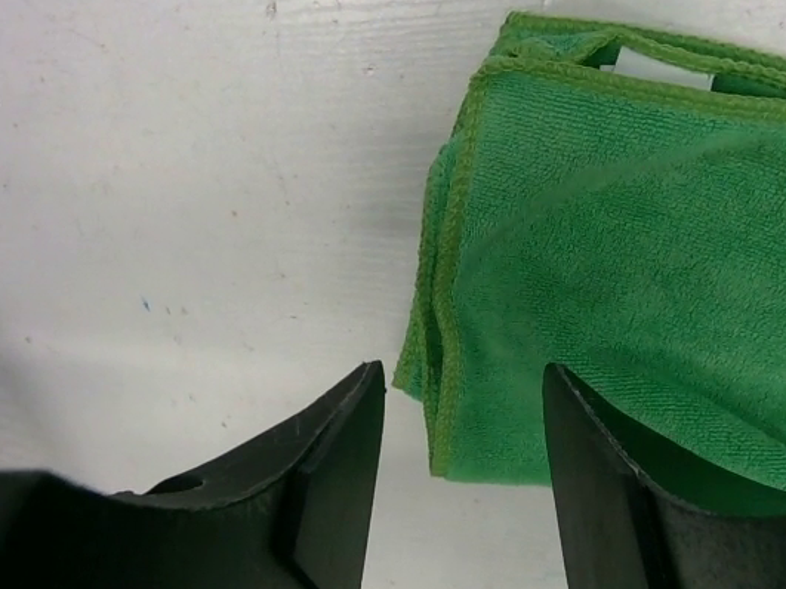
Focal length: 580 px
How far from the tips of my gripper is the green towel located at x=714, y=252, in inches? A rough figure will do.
~3 in.
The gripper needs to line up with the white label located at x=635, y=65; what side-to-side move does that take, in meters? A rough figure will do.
0.04 m right.
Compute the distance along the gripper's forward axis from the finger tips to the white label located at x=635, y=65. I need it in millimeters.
~60 mm.
